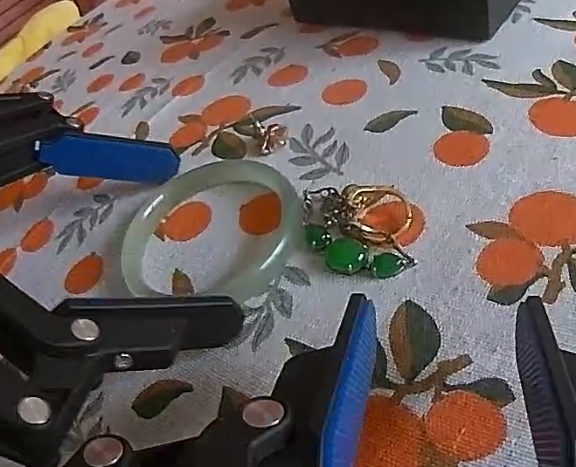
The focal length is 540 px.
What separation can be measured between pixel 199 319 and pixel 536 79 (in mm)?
167

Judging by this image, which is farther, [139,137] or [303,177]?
[139,137]

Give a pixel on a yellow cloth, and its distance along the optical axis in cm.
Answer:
[21,45], 67.1 cm

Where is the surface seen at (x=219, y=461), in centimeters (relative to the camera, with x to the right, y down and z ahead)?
(-1.2, 3.3, 7.5)

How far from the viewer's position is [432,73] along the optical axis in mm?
231

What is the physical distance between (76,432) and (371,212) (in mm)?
126

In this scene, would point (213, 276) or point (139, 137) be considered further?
point (139, 137)

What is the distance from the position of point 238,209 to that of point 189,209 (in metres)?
0.023

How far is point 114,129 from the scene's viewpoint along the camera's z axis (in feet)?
0.935

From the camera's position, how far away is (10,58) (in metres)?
0.663

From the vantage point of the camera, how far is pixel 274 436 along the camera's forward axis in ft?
0.264

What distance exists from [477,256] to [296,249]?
61 millimetres

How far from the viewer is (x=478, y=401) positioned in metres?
0.127

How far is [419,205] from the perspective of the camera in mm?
180

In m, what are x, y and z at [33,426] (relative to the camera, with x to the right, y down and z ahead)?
(-0.057, 0.041, 0.102)

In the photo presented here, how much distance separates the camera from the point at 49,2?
91.4 cm

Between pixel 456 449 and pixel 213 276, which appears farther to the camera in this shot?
pixel 213 276

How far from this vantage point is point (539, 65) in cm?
21.2
